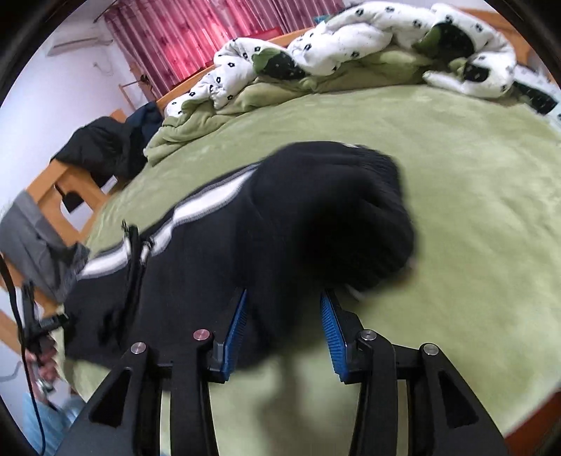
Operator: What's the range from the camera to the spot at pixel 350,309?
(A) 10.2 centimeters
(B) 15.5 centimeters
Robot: B
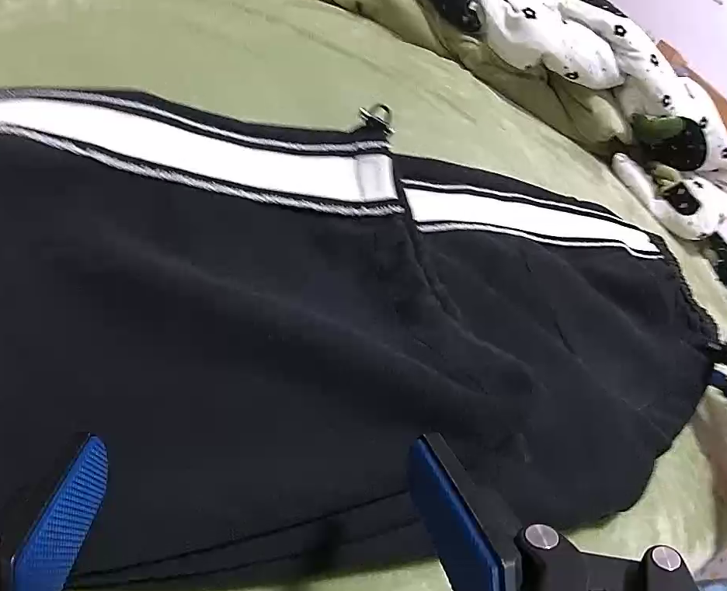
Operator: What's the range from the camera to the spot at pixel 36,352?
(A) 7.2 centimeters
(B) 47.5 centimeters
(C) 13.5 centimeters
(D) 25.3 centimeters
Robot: C
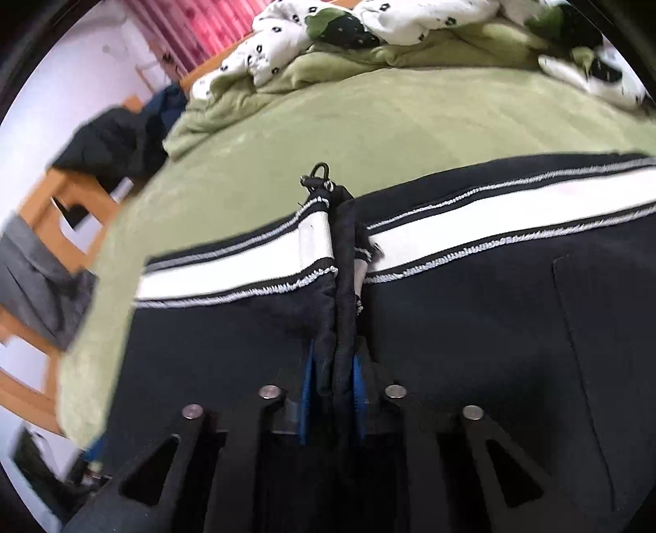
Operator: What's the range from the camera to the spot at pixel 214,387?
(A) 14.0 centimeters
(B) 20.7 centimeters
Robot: A
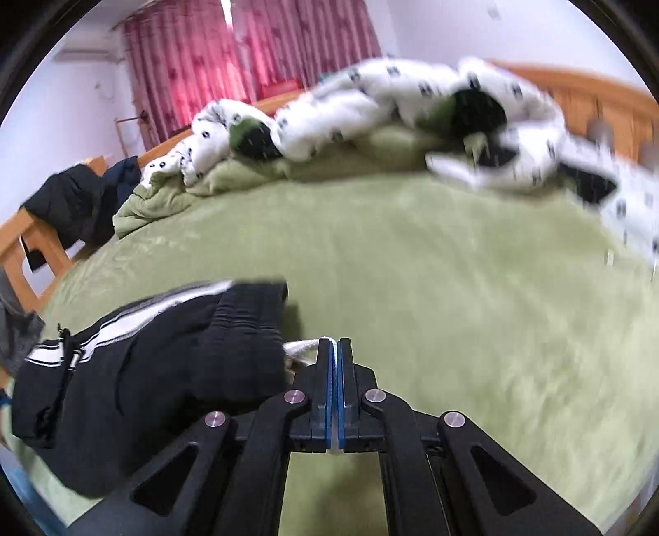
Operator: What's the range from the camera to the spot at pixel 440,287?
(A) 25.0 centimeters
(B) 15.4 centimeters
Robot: A
